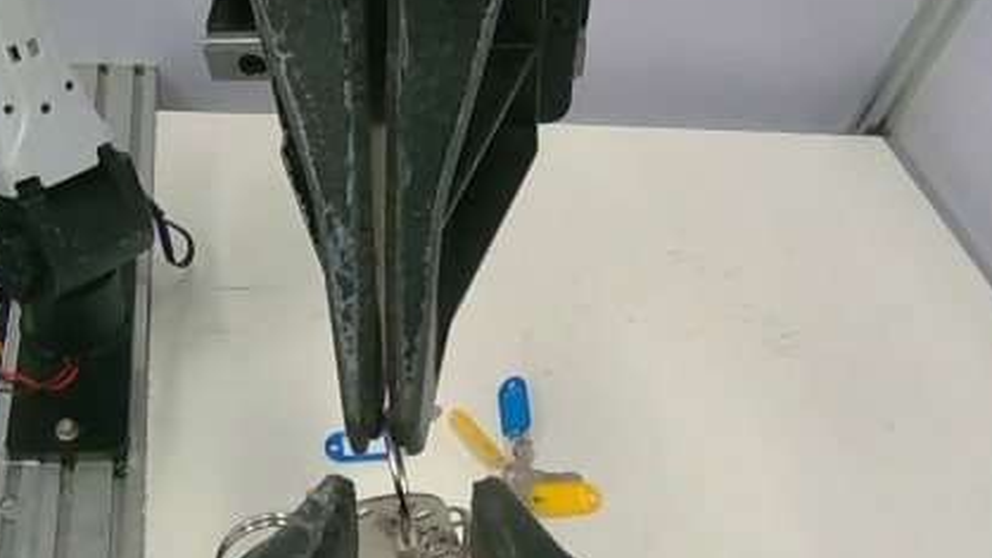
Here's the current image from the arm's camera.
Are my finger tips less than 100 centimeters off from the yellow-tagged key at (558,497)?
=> Yep.
